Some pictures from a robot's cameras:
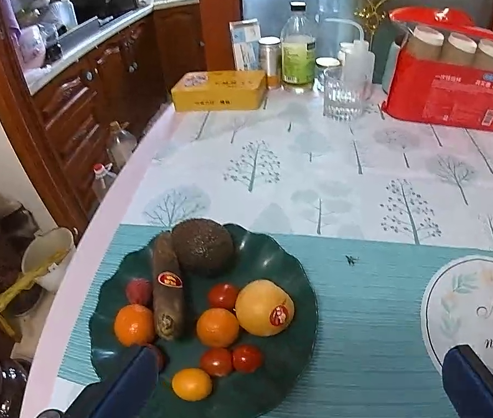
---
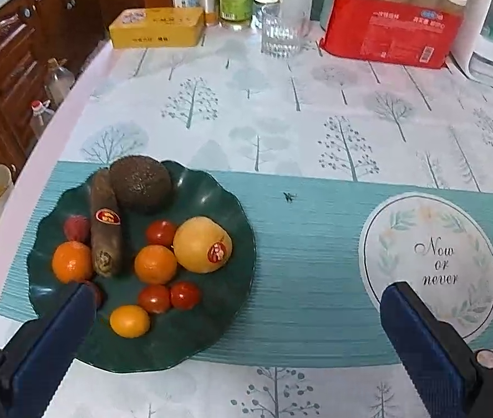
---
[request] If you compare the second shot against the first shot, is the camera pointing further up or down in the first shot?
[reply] Up.
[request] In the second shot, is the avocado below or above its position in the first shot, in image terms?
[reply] Above.
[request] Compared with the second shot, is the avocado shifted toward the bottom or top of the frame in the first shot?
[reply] Bottom.
